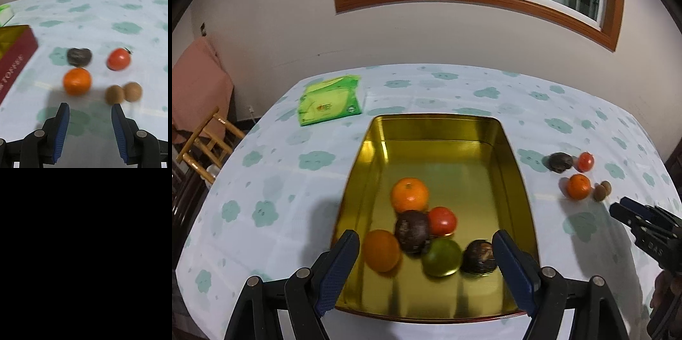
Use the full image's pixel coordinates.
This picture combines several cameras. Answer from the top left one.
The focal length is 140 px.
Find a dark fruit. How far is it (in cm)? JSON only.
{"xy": [79, 57], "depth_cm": 20.1}
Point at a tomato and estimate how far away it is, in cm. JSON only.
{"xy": [119, 59], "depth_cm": 19.4}
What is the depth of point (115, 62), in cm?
19.6
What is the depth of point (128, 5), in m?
0.370
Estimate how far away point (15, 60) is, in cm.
21.6
